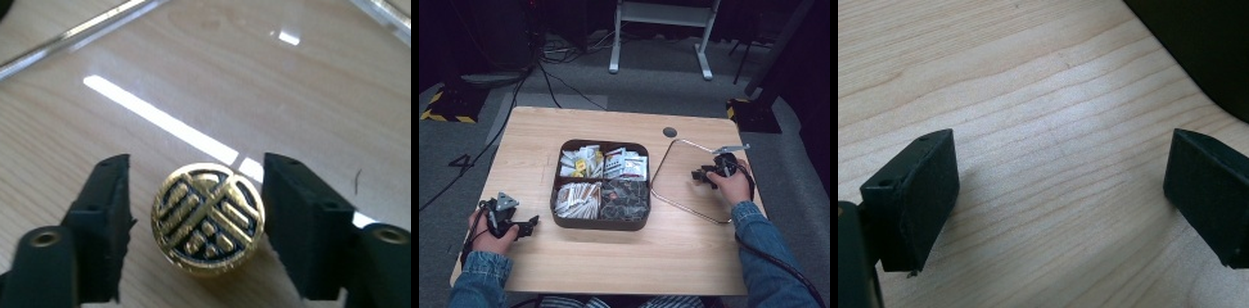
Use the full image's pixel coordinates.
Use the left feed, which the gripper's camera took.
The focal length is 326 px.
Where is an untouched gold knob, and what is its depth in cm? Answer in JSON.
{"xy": [208, 219], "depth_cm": 9.7}
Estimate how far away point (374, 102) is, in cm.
13.4
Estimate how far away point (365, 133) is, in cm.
12.9
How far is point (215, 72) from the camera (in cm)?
15.1
